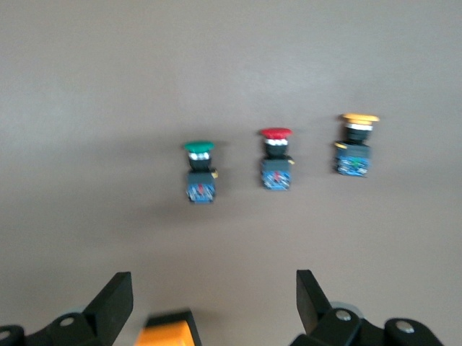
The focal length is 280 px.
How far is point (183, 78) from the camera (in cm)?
35.4
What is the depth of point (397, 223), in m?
0.394
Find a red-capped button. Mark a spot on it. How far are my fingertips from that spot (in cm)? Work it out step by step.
Where the fingertips would meet: at (214, 275), depth ~ 16.4 cm
Red-capped button: at (271, 132), depth ~ 34.6 cm
Forward = object depth - fingertip depth = 34.6 - 16.4 = 18.2 cm
Right of the fingertips ~ 5.9 cm
Down from the fingertips ~ -11.1 cm
Straight-line distance = sqrt(forward**2 + right**2 + down**2) = sqrt(18.2**2 + 5.9**2 + (-11.1)**2) = 22.1 cm
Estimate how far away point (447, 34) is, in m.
0.338
